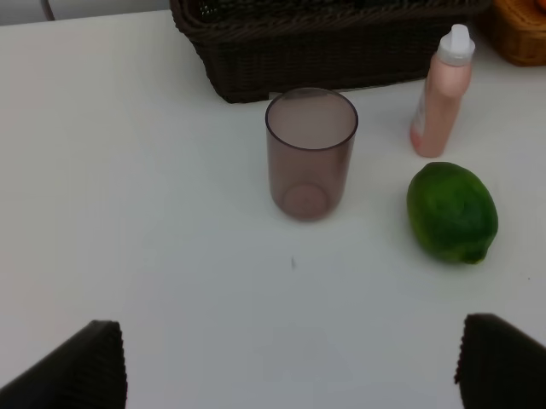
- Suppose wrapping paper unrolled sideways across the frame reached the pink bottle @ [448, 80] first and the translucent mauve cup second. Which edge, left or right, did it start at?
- Right
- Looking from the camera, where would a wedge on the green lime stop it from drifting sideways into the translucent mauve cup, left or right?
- Left
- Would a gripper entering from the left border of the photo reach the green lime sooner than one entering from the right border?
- No
